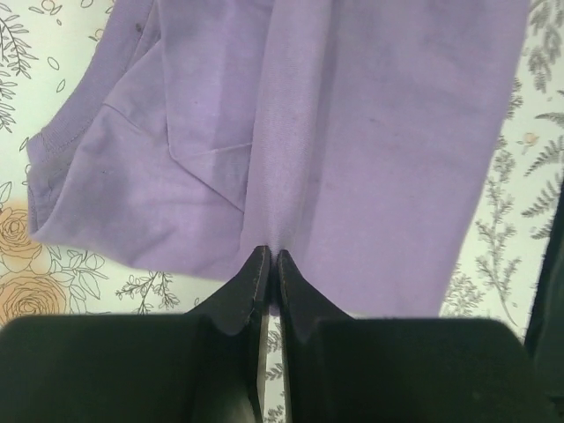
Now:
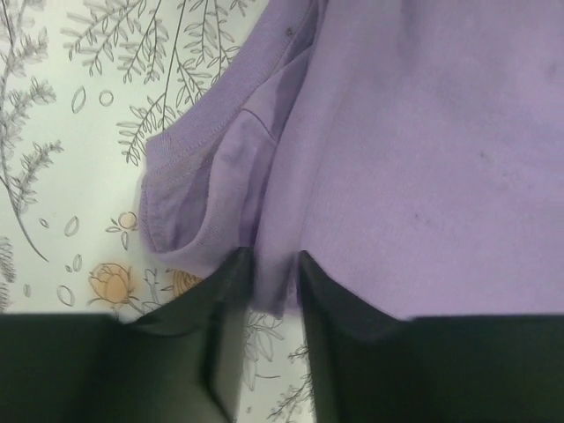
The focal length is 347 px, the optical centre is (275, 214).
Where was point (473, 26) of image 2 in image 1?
out of view
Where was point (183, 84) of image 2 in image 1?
out of view
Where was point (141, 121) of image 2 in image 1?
out of view
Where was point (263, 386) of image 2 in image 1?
hidden
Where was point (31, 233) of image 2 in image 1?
out of view
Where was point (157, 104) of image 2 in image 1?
out of view
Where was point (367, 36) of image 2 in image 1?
out of view
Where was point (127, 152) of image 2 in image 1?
out of view
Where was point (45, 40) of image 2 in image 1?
out of view
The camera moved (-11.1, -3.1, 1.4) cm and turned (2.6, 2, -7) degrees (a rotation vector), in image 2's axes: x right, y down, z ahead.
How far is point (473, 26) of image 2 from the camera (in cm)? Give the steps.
In image 1: out of view, so can't triangulate
Depth ≈ 16.9 cm
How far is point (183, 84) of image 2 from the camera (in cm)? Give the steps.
In image 1: out of view, so can't triangulate
Depth ≈ 16.1 cm
